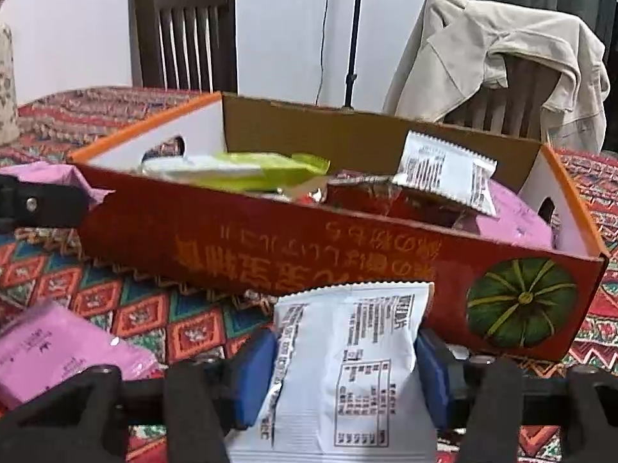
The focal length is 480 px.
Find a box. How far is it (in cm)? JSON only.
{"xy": [501, 296], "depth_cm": 23.5}
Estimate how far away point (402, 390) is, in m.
0.118
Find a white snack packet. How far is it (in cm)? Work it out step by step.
Position in the image: (433, 166)
Opposite edges: (402, 156), (488, 185)
Size in pixels = √((488 − 402)² + (185 − 156)²) = 91 px
Physical size ≈ 5.4 cm
Depth = focal length × physical size ÷ size in pixels = 480 × 5.4 ÷ 91 = 28.5 cm
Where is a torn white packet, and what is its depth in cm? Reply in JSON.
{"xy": [344, 403], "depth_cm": 11.6}
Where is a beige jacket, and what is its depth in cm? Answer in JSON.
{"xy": [458, 40], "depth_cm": 113.3}
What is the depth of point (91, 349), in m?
0.196
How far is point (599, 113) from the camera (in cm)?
108.6
